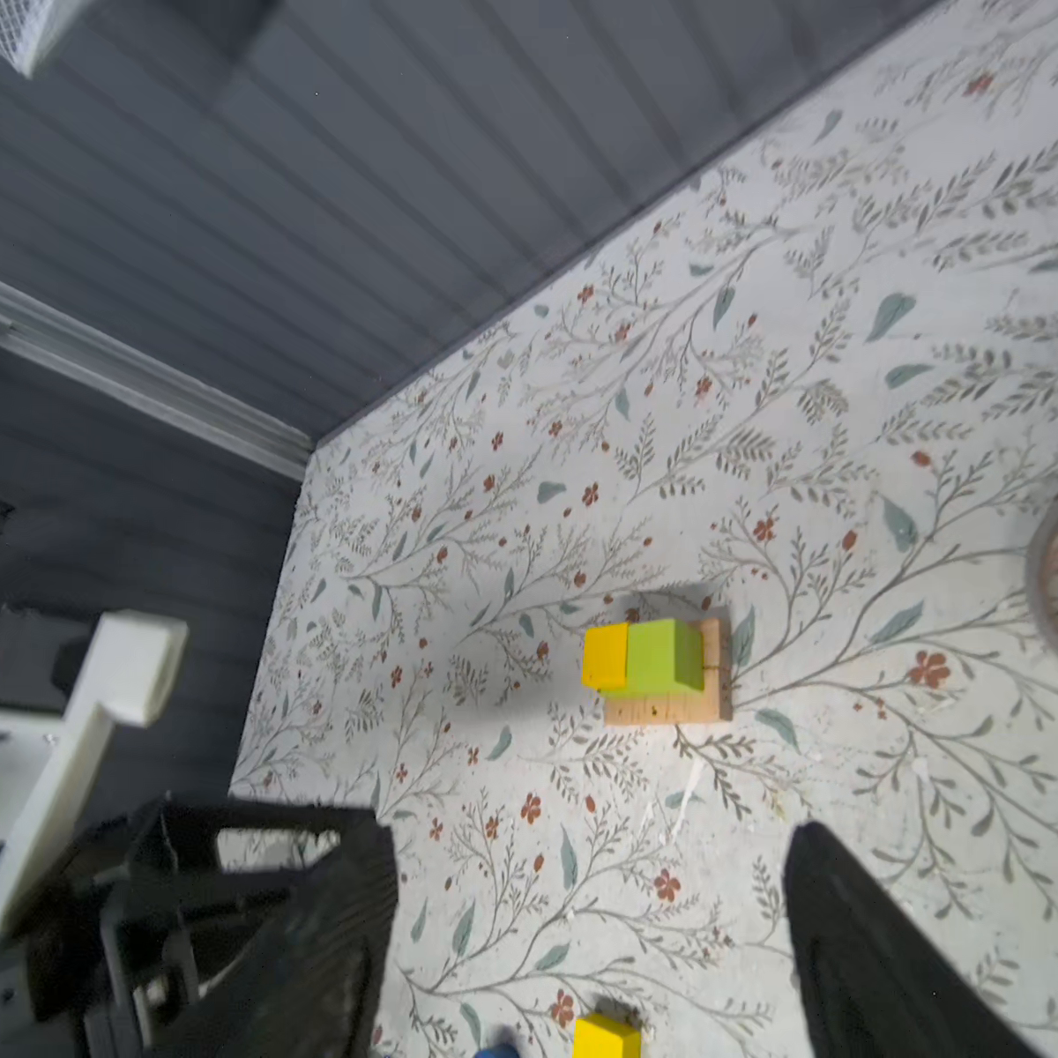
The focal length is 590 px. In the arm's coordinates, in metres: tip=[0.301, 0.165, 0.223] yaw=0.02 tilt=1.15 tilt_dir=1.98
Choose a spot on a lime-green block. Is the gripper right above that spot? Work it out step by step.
Lime-green block: at (666, 648)
Spot straight below the gripper: (928, 874)
Gap right in the picture ≈ -0.085 m
Gap up in the picture ≈ 0.094 m
Picture right, in the arm's axes = (cos(yaw), sin(yaw)) = (cos(0.02), sin(0.02)) = (1.000, 0.020)
Picture up, in the arm's axes = (-sin(yaw), cos(yaw)) = (-0.020, 1.000)
Move = gap right × picture right + gap up × picture up = -0.085 × (1.000, 0.020) + 0.094 × (-0.020, 1.000) = (-0.087, 0.092) m
Target = tip + move = (0.301, 0.165) + (-0.087, 0.092) = (0.214, 0.257) m
Distance to move = √((-0.087)² + 0.092²) = 0.127 m
Lined up (within 0.02 m)? 0.127 ≥ 0.02, so no
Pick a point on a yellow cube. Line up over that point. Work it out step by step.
Yellow cube: at (608, 641)
Spot straight below the gripper: (928, 874)
Gap right in the picture ≈ -0.122 m
Gap up in the picture ≈ 0.105 m
Picture right, in the arm's axes = (cos(yaw), sin(yaw)) = (cos(0.02), sin(0.02)) = (1.000, 0.020)
Picture up, in the arm's axes = (-sin(yaw), cos(yaw)) = (-0.020, 1.000)
Move = gap right × picture right + gap up × picture up = -0.122 × (1.000, 0.020) + 0.105 × (-0.020, 1.000) = (-0.124, 0.103) m
Target = tip + move = (0.301, 0.165) + (-0.124, 0.103) = (0.177, 0.268) m
Distance to move = √((-0.124)² + 0.103²) = 0.161 m
Lined up before the move (within 0.02 m)? 0.161 ≥ 0.02, so no
